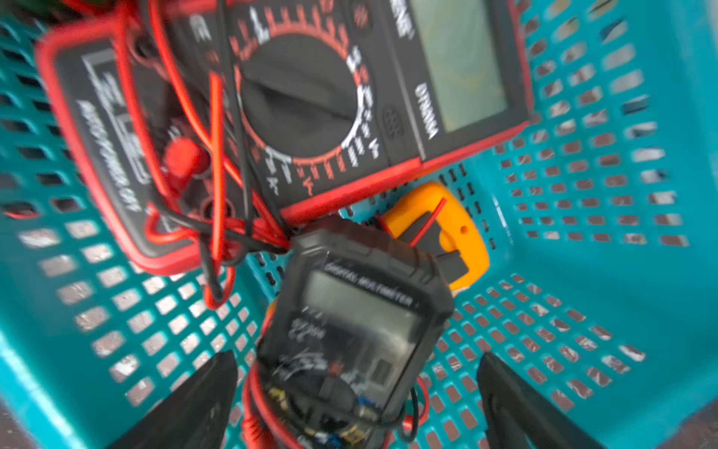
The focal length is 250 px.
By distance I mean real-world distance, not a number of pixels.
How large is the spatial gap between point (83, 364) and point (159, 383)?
0.03m

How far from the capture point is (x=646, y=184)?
0.392 ft

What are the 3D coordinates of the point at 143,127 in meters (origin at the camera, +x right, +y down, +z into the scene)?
(-0.064, -0.027, 0.077)

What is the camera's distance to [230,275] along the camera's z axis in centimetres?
9.6

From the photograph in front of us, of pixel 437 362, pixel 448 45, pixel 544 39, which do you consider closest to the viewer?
pixel 448 45

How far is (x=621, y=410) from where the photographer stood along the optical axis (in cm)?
10.9

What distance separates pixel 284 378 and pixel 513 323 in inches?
5.81

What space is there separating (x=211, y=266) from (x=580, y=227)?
0.20 meters

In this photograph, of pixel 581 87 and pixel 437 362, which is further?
pixel 437 362

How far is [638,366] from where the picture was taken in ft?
0.39

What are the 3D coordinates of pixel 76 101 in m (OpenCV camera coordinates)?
(-0.092, -0.037, 0.083)

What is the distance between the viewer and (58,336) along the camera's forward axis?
0.08m

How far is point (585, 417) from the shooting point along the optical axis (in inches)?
4.42

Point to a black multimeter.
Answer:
[358, 323]

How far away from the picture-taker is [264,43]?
9.1 cm

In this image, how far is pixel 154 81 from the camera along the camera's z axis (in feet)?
0.27

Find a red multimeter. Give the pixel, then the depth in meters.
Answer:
(310,97), 0.094 meters

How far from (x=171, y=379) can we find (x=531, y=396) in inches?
5.28
